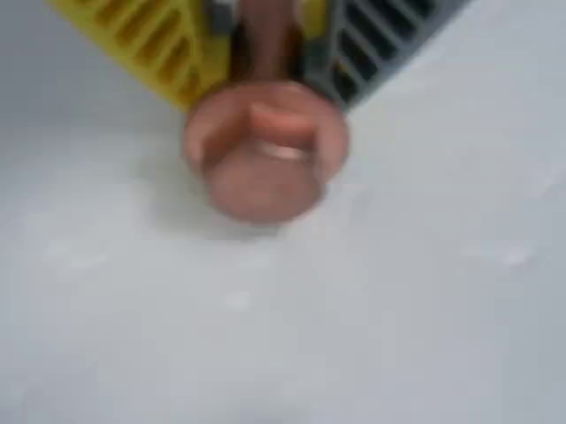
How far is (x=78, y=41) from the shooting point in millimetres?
103

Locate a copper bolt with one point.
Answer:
(263,151)

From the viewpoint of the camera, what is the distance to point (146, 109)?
0.361 ft
